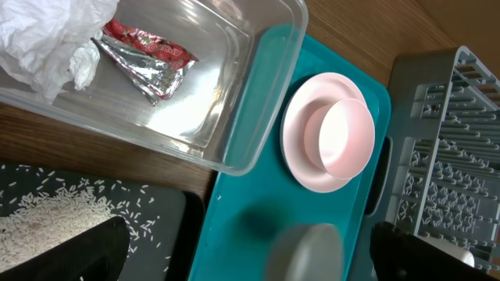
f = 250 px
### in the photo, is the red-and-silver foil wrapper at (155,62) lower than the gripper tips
No.

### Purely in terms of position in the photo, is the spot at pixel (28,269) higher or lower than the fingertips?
In the photo, the spot at pixel (28,269) appears lower than the fingertips.

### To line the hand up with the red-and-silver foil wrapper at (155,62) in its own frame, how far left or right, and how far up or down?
It's 96 mm to the left and 32 mm up.

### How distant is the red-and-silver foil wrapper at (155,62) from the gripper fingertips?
Estimated at 218 mm.

